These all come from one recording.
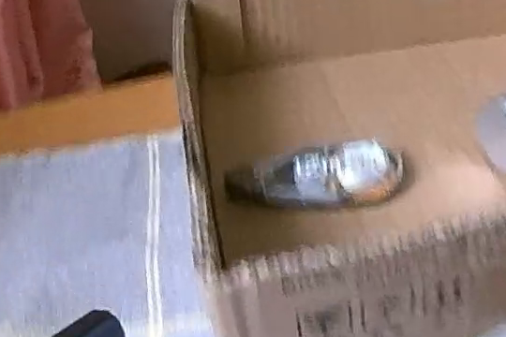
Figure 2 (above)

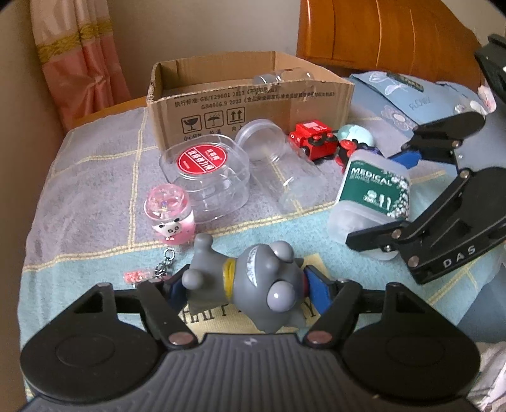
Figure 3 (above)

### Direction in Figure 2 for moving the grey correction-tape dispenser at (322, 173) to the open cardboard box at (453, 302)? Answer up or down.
down

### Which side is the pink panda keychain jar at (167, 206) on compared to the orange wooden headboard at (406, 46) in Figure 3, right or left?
left

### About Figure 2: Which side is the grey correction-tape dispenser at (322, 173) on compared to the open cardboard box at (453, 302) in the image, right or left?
left

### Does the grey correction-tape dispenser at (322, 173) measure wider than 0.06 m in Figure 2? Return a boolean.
False

